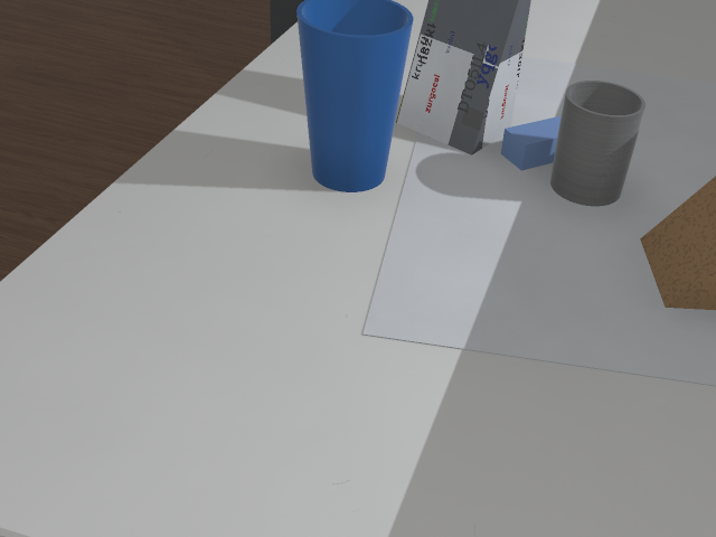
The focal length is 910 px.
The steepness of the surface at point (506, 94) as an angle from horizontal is 90°.
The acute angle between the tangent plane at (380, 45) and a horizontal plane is 85°.
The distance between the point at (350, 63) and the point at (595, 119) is 16 centimetres.
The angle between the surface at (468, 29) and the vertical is 18°.
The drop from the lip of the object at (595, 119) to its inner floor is 7 centimetres.
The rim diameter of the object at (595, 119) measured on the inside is 5 centimetres.
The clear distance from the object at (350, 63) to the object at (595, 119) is 11 centimetres.
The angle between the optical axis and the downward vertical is 53°.
